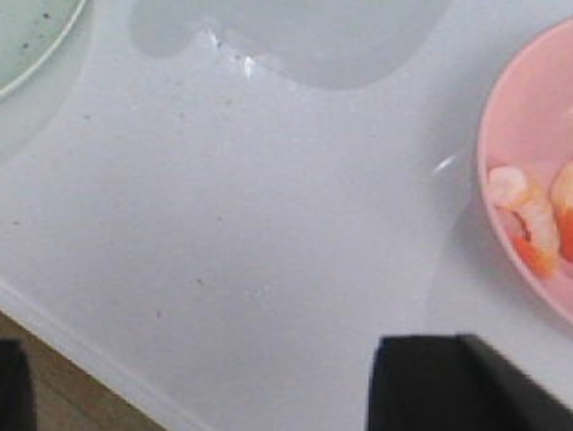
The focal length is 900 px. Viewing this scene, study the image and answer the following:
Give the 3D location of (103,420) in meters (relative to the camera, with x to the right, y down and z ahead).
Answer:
(-0.223, 0.250, 1.094)

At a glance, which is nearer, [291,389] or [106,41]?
[291,389]

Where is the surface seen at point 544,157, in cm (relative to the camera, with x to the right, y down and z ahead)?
(10.3, -2.4, 37.6)

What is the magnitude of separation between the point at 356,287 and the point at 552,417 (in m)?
0.270

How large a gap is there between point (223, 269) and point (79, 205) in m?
0.065

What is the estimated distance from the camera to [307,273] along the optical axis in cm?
36.4

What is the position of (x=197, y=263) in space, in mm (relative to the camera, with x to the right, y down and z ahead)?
(-35, 19, 360)

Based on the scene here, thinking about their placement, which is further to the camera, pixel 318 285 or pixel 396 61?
pixel 396 61

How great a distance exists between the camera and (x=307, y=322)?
0.358m

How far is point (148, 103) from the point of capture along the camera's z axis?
1.242 ft

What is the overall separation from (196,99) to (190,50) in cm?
2.4

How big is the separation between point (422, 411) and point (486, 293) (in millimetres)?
278

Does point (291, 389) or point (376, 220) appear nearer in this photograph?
point (291, 389)

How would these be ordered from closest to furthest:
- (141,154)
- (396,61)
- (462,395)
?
(462,395)
(141,154)
(396,61)

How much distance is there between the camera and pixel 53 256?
1.160 ft

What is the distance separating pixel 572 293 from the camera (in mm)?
363

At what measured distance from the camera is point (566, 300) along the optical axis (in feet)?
1.183

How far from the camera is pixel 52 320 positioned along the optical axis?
346 mm

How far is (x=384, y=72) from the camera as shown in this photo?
39.7cm

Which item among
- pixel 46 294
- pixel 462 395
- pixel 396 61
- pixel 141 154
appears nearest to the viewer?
pixel 462 395

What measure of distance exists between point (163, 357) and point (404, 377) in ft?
0.821

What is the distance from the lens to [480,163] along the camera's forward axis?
32.0cm

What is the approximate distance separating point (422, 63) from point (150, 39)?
0.120 m
